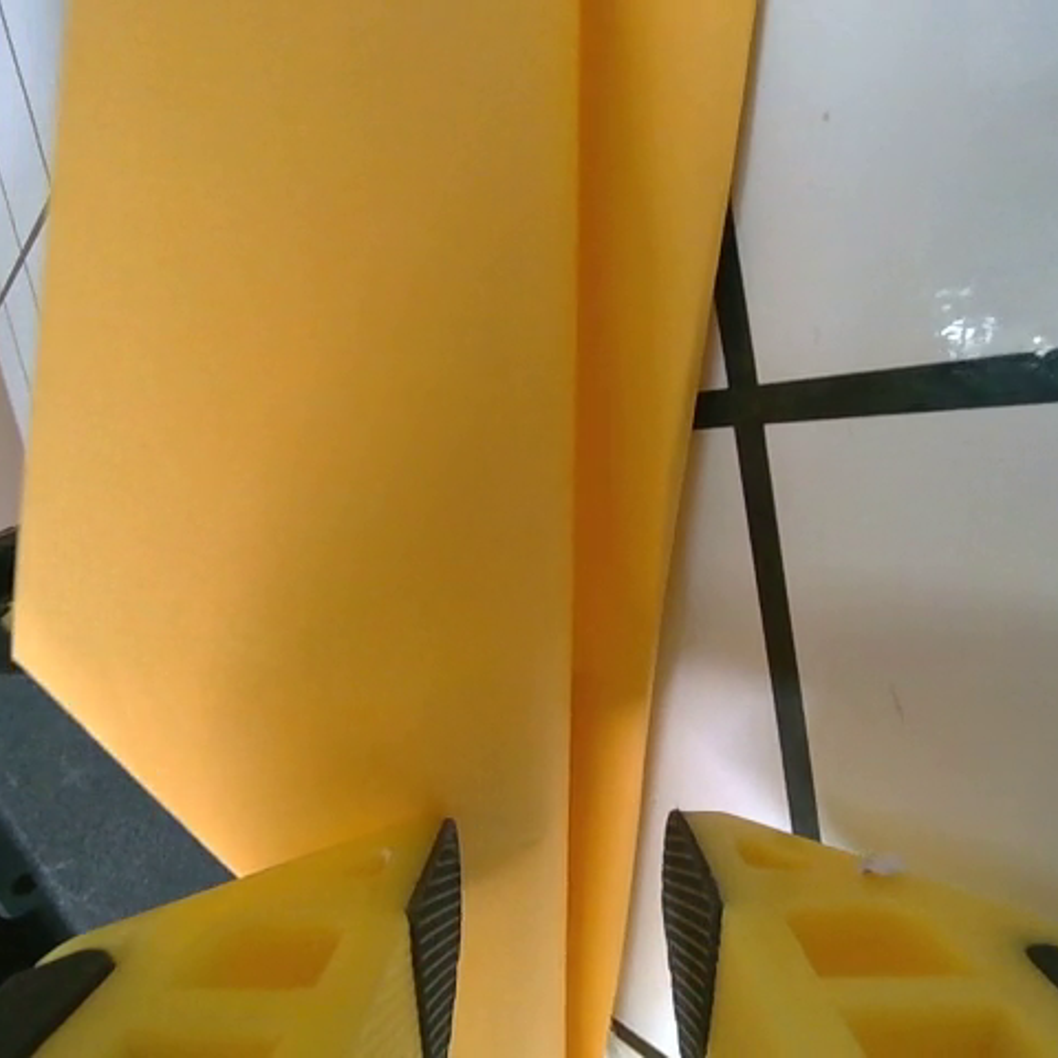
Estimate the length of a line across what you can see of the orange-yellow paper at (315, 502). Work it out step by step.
True span ≈ 6.5 cm
Edge pixels: (29, 476), (668, 534)
Span in pixels = √((668 - 29)² + (534 - 476)²) = 642 px
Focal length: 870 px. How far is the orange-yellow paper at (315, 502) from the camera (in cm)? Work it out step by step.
Depth = focal length · true span / span in pixels = 870 · 6.5 / 642 = 8.8 cm
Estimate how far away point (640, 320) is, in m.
0.08
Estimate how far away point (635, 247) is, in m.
0.08
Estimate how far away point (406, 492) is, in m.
0.08
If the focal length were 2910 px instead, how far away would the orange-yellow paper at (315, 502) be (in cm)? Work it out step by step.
Depth = focal length · true span / span in pixels = 2910 · 6.5 / 642 = 29.5 cm
